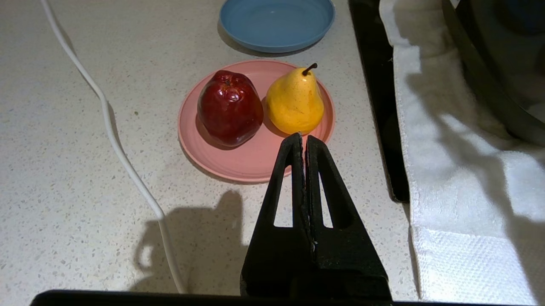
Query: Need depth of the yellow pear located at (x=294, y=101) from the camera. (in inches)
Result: 12.2 inches
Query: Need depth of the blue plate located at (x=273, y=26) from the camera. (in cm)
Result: 49.4 centimeters
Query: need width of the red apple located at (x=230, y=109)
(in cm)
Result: 7.0 centimeters
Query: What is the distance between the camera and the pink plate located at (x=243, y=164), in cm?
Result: 34.2 centimeters
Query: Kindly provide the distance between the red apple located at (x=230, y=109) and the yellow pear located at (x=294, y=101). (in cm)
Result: 7.2 centimeters
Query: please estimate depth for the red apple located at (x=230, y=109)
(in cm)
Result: 29.6 centimeters
